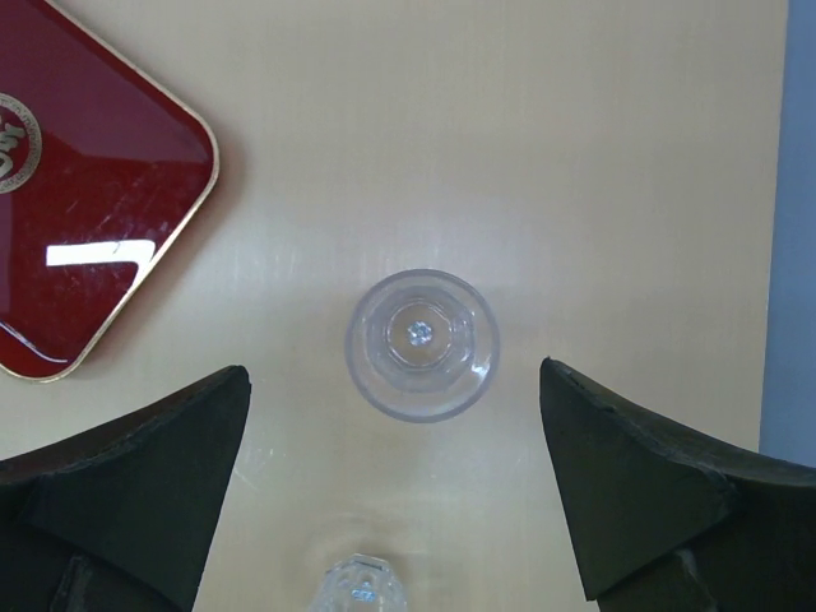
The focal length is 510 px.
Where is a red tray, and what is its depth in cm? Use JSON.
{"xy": [109, 165], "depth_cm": 27.2}
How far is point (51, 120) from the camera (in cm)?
27.1
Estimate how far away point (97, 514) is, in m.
0.077
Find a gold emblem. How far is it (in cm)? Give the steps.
Position in the image: (21, 139)
Edge pixels: (21, 102), (21, 185)
Apparent size = 185 - 102 = 83 px
Real size ≈ 4.5 cm
Distance = focal length × real size / apparent size = 510 × 4.5 / 83 = 27.7 cm
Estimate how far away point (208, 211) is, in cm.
27.4
